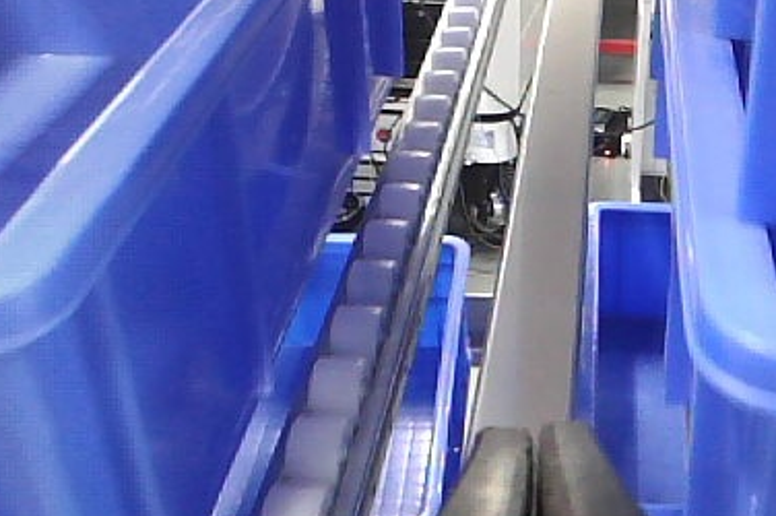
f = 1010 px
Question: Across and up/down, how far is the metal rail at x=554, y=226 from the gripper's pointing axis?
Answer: Right: 0.6 inches / down: 4.1 inches

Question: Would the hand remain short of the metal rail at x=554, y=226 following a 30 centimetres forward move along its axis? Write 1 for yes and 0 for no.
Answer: 1

